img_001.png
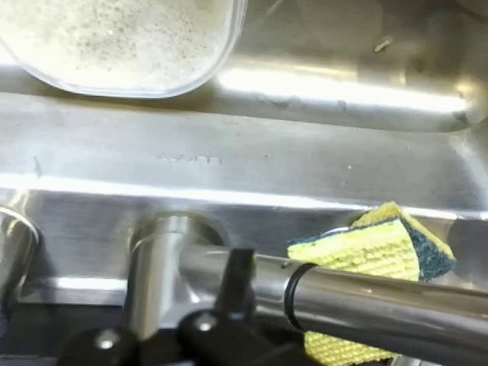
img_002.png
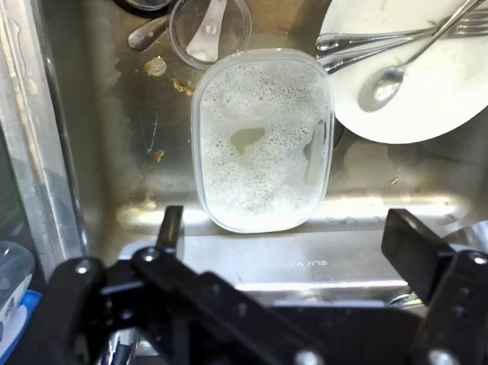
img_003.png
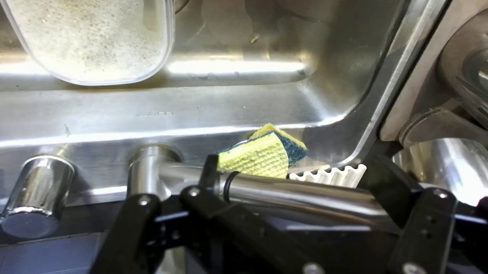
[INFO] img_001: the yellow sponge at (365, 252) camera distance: 29.8 cm
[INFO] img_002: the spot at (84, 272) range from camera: 10.1 cm
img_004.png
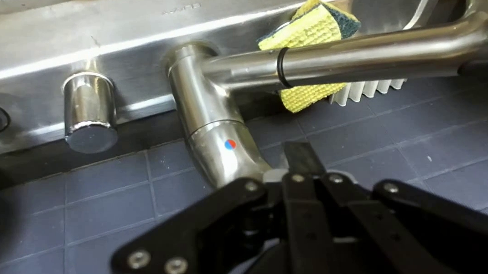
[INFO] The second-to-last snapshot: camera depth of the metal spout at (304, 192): 16.8 cm
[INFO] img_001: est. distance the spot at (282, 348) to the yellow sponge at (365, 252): 21.1 cm
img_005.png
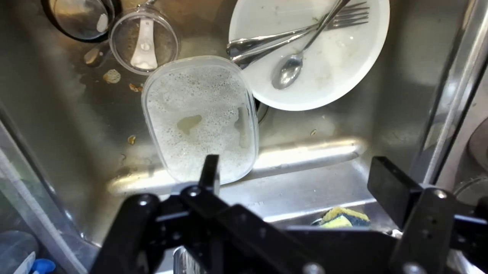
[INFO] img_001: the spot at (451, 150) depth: 39.7 cm
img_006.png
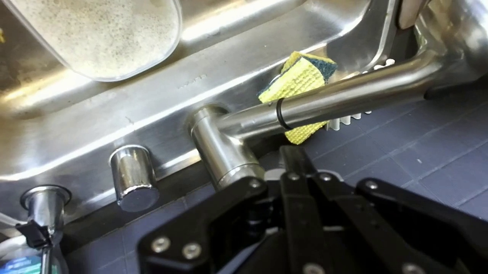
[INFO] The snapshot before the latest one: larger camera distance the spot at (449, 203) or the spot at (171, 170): the spot at (171, 170)
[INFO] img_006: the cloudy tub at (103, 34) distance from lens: 31.5 cm
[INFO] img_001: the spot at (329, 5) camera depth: 39.6 cm
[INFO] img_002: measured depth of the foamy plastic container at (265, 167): 42.4 cm
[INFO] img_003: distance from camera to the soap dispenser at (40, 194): 24.5 cm
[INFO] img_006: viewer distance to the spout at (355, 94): 20.3 cm
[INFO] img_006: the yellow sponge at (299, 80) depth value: 30.8 cm
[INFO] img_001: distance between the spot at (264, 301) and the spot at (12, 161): 18.6 cm
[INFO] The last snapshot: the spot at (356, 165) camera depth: 40.1 cm
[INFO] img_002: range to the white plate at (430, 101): 44.4 cm
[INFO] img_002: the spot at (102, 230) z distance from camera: 40.9 cm
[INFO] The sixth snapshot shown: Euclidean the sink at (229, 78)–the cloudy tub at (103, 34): 14.9 cm
